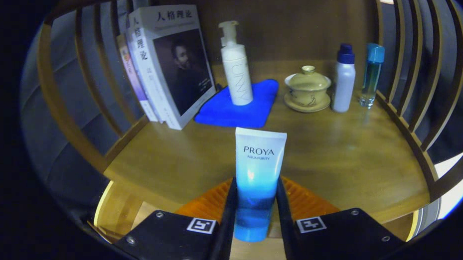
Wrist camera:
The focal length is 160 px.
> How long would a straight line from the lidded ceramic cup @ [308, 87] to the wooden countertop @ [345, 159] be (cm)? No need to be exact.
13 cm
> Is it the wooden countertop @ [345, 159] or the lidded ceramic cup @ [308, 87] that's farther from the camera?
The lidded ceramic cup
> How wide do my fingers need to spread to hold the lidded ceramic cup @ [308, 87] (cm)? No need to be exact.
6 cm
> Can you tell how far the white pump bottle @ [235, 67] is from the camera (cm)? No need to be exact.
26 cm
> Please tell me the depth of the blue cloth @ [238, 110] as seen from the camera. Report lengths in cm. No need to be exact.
28 cm
